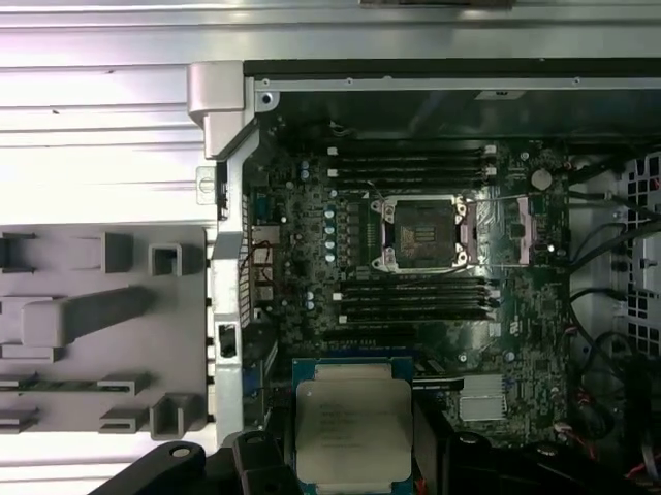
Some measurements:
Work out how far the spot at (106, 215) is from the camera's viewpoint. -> About 40.8 cm
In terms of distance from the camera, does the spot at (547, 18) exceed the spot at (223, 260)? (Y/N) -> Y
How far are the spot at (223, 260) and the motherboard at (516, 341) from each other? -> About 30.4 cm
